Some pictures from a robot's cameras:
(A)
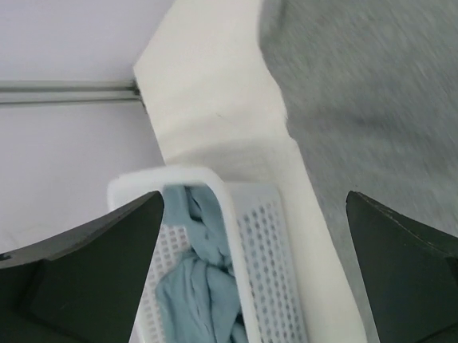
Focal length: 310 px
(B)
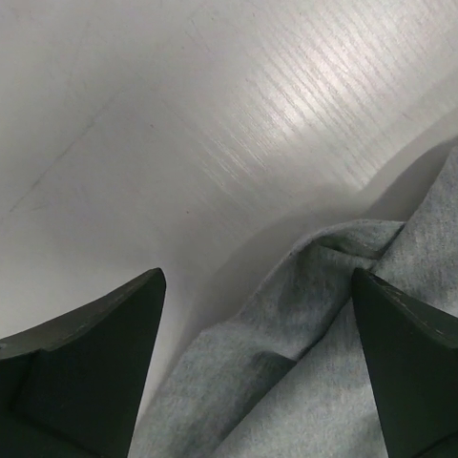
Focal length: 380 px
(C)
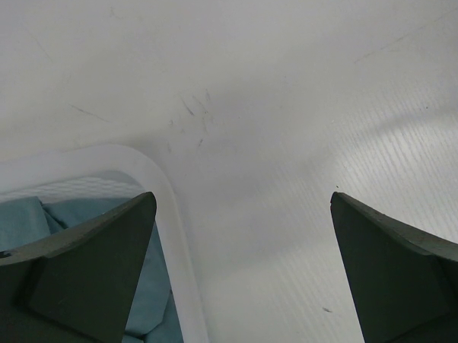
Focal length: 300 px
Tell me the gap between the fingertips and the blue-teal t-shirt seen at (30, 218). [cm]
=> around 14.5 cm
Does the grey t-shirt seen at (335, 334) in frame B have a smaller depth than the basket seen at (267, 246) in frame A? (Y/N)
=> Y
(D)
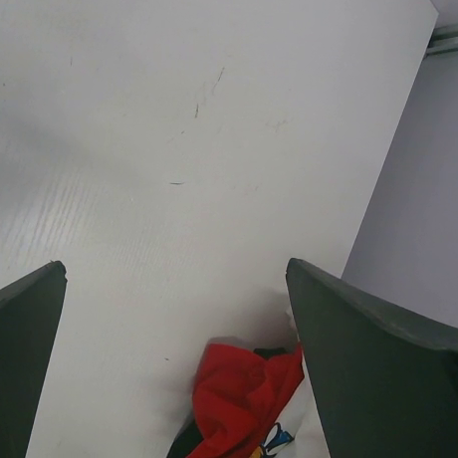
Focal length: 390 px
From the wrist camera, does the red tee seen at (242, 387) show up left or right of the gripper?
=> right
